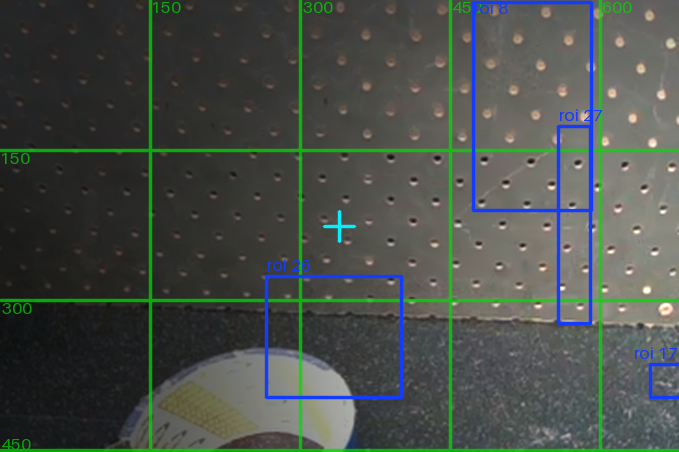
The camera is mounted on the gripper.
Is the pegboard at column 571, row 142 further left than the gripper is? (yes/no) No.
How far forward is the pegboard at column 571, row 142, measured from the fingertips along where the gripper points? 24.3 cm.
